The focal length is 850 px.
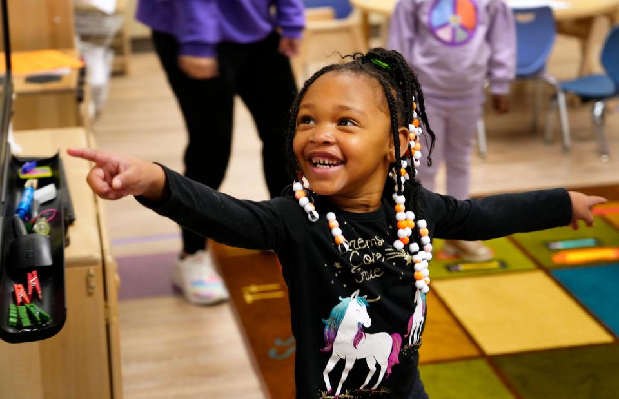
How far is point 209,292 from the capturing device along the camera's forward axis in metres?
3.03

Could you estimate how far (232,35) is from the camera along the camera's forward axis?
2770 mm

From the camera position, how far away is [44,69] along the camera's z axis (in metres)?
3.03

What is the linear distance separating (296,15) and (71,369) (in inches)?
60.0

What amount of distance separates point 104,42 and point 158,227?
7.16 feet

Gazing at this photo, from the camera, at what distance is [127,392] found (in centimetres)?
253

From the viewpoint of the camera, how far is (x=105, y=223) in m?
2.05

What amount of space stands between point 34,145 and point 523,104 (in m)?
3.61

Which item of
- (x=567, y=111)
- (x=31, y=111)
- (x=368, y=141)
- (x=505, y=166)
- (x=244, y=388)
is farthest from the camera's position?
(x=567, y=111)

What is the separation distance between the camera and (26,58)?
3.18m

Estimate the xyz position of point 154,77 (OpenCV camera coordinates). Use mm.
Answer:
(-1101, -870, 6039)

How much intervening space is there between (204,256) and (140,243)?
1.85 ft

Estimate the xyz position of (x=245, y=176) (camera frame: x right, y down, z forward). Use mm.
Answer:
(-312, -111, 4180)

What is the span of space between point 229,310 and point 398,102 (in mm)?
1628

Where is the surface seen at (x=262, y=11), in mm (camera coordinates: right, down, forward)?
(-157, -621, 2816)

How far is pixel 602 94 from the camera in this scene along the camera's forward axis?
171 inches

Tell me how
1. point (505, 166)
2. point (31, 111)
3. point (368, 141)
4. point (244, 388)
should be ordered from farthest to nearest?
point (505, 166), point (31, 111), point (244, 388), point (368, 141)

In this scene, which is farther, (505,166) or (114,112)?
(114,112)

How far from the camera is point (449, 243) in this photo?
3.33 m

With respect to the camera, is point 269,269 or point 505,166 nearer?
point 269,269

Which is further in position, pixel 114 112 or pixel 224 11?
pixel 114 112

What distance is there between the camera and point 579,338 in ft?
9.03

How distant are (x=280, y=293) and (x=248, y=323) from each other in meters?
0.23
